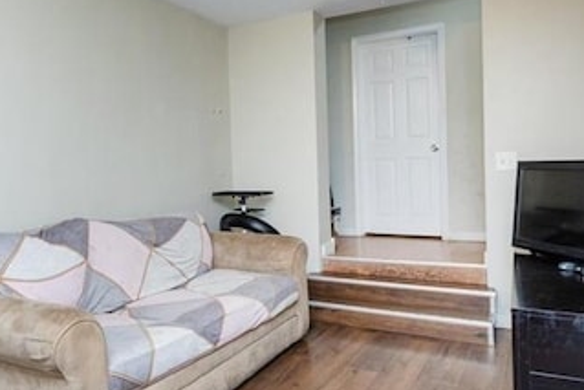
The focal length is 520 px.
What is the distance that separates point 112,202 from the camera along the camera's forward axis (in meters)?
3.24

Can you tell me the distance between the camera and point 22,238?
2.32 metres

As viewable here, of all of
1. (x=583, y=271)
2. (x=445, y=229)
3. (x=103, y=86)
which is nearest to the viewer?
(x=583, y=271)

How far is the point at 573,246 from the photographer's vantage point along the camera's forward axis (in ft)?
8.82

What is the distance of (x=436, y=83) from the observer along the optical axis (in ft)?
17.3

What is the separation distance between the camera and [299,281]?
11.3ft

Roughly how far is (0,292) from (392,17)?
4.54 meters

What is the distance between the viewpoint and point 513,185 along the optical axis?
378cm

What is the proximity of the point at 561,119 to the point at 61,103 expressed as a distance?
315cm

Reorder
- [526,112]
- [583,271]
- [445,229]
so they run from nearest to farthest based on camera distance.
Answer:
[583,271] → [526,112] → [445,229]

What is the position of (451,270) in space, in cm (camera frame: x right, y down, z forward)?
(108, 53, 396)

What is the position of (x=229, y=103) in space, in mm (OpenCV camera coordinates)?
(-588, -828, 4592)

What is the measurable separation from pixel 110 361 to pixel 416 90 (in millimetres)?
4303

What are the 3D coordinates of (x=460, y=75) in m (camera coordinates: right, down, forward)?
(1.52, -1.13, 5.19)

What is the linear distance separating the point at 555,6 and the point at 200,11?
2.46 m

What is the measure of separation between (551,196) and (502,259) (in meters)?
0.99

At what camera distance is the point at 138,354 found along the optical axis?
1.98 meters

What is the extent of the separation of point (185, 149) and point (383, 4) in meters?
1.97

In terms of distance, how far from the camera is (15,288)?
2.10 meters

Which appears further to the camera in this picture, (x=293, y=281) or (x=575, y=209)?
(x=293, y=281)

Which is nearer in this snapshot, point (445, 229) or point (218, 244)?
point (218, 244)

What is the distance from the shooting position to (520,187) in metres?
3.20

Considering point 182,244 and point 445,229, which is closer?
point 182,244
